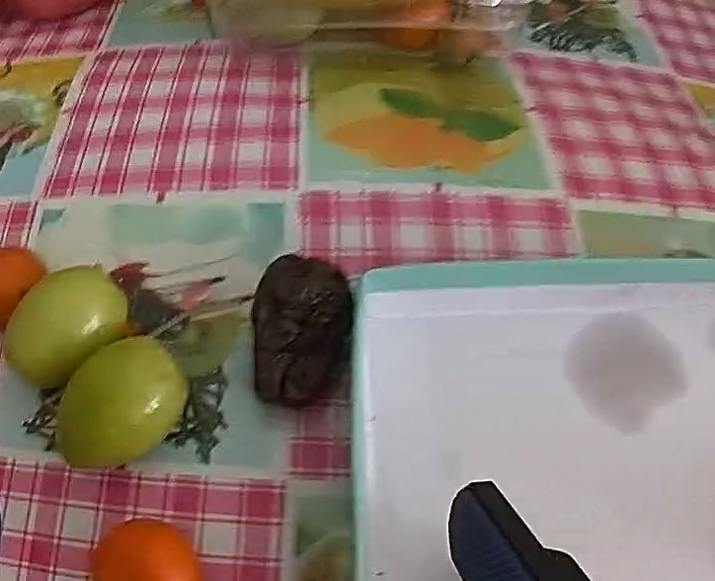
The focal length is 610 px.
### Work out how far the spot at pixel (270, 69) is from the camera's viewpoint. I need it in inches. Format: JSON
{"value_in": 12.3}

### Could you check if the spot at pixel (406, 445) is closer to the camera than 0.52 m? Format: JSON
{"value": true}

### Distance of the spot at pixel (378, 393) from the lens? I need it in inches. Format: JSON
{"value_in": 8.6}

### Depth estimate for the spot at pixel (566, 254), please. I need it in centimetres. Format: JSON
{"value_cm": 25.5}

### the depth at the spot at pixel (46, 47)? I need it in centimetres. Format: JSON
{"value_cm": 32.7}

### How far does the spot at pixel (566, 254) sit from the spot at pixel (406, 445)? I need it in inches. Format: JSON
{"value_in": 4.4}

